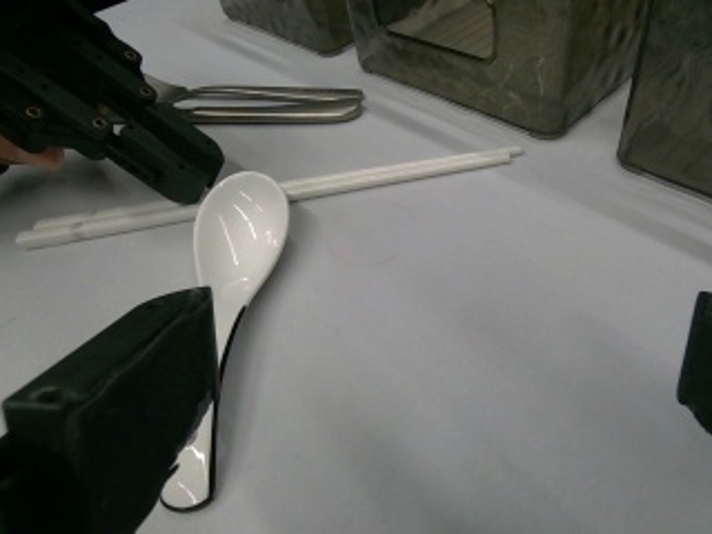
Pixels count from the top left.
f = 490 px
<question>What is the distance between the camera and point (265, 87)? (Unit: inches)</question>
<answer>12.4 inches or so.</answer>
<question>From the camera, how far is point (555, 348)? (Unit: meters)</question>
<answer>Depth: 0.155 meters.</answer>
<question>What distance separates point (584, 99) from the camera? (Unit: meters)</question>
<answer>That's 0.222 meters.</answer>
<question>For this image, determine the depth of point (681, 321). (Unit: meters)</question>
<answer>0.151 meters or so.</answer>
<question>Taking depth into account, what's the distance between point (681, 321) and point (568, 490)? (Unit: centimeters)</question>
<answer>Somewhere around 7.0 centimeters.</answer>
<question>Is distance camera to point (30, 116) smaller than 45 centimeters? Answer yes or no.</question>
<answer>Yes</answer>
